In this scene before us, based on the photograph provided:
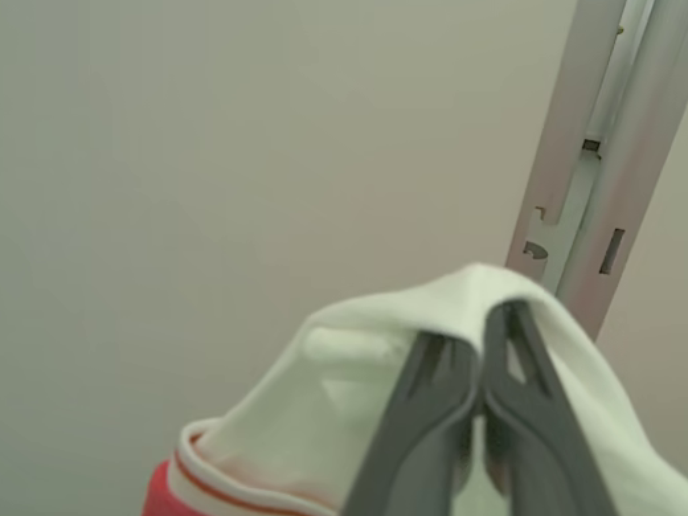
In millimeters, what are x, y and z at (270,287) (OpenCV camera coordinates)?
(-44, 18, 420)

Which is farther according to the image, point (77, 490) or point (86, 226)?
point (77, 490)

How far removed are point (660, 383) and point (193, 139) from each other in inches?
13.96

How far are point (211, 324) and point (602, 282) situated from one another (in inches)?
10.12

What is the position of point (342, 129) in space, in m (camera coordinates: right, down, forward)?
(0.000, -0.074, 0.377)

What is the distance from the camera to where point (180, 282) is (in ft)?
1.38

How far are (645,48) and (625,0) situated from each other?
0.03 m

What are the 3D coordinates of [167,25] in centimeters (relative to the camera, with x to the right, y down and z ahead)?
(-9.0, -12.1, 35.5)

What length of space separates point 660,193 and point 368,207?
0.603ft

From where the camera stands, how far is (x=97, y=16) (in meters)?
0.35

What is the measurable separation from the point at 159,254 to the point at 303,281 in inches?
3.39

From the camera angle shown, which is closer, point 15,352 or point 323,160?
point 323,160

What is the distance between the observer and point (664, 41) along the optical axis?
1.138 feet

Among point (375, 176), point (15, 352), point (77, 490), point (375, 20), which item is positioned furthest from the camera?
point (77, 490)

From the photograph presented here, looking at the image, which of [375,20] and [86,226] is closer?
[375,20]

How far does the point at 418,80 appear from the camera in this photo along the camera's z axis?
36.4cm

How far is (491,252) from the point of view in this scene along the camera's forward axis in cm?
40.8

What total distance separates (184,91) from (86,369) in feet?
0.64

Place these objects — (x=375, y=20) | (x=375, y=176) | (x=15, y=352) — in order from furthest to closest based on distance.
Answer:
1. (x=15, y=352)
2. (x=375, y=176)
3. (x=375, y=20)

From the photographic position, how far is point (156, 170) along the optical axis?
388 millimetres

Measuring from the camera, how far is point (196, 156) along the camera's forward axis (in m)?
0.39

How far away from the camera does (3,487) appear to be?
0.49 meters

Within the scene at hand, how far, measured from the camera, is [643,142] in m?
0.37
